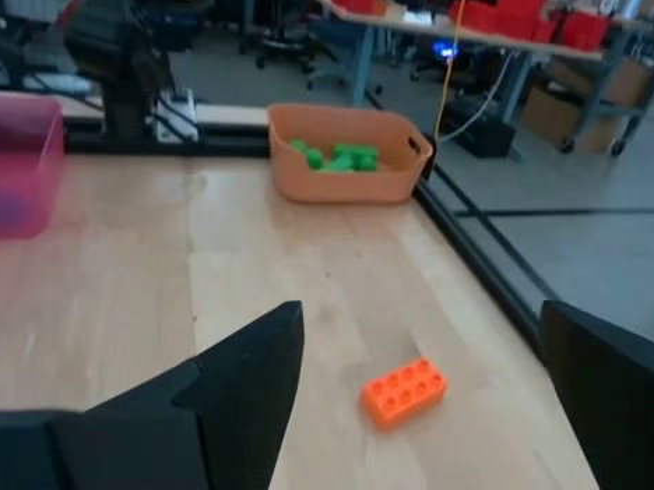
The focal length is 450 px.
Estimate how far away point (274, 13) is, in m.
3.495
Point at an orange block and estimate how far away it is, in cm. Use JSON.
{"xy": [404, 390], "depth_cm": 33.8}
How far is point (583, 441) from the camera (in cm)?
8.8
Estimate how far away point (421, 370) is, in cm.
35.9
